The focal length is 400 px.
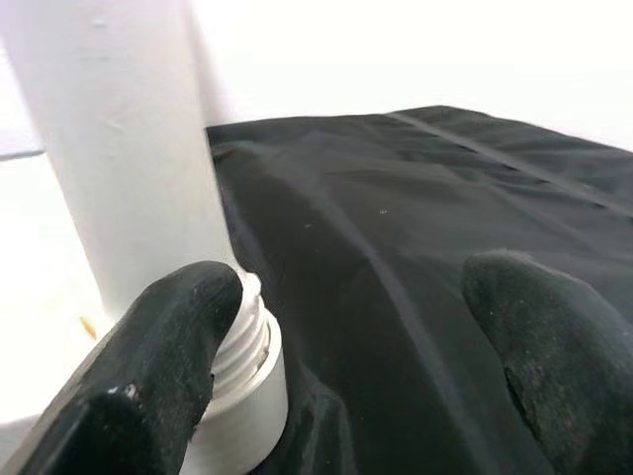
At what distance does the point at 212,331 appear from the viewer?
0.081m

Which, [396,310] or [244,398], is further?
[396,310]

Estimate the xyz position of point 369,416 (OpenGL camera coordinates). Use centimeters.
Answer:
(1.9, -6.5, -13.9)

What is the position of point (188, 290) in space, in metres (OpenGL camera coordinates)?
(-0.025, -0.012, -0.078)

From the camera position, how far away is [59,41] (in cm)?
7.2

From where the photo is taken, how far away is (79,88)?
76 mm

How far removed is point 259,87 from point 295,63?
56 mm

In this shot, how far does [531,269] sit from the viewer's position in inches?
3.23

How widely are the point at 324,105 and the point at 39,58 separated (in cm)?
50.0

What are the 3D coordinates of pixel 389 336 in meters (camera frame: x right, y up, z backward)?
(0.031, -0.045, -0.170)

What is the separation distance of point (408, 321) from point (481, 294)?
0.086 metres

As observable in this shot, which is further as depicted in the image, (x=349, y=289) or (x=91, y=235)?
(x=349, y=289)

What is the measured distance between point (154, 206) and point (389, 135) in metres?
0.425

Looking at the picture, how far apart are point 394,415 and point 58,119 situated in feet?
0.422

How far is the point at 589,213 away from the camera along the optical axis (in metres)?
0.261

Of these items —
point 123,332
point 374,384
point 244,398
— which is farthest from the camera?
point 374,384

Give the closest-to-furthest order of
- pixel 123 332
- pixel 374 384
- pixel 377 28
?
pixel 123 332
pixel 374 384
pixel 377 28

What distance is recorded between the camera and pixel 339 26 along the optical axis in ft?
1.692

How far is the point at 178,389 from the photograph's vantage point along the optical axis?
0.067m

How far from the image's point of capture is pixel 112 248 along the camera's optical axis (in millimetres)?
90

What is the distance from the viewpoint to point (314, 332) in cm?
18.0

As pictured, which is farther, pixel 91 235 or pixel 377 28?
pixel 377 28

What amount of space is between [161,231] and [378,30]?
0.520m
